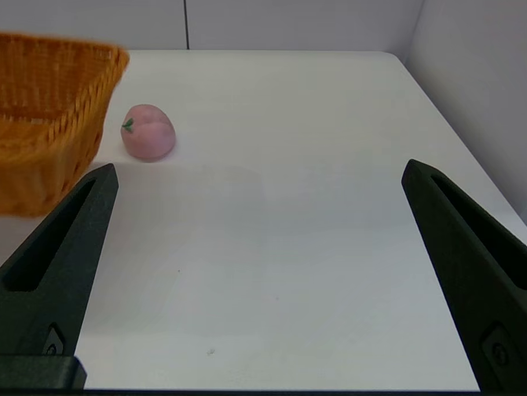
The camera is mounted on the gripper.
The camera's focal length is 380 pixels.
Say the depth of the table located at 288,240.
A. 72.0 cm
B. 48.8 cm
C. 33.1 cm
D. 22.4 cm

C. 33.1 cm

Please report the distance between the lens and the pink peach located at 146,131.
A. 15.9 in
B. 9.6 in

A. 15.9 in

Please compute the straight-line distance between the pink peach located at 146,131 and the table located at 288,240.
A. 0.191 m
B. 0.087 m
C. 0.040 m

A. 0.191 m

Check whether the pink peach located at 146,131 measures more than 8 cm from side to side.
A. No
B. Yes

A. No

